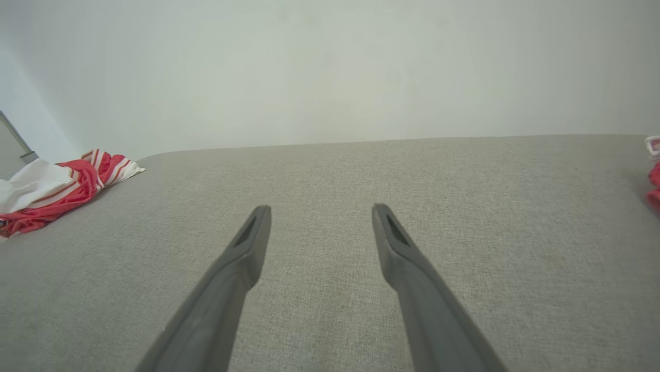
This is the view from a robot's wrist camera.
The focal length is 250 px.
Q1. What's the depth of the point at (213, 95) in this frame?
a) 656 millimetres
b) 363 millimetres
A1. a

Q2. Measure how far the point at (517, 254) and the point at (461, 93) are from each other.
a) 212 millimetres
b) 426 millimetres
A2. b

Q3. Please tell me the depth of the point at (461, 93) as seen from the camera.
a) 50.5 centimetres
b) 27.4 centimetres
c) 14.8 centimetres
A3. a

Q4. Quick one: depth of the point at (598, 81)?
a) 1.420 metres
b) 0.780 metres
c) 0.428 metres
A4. c

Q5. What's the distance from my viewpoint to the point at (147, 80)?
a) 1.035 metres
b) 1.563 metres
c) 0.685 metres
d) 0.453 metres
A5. c

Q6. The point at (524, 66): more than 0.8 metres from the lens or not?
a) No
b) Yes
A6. a

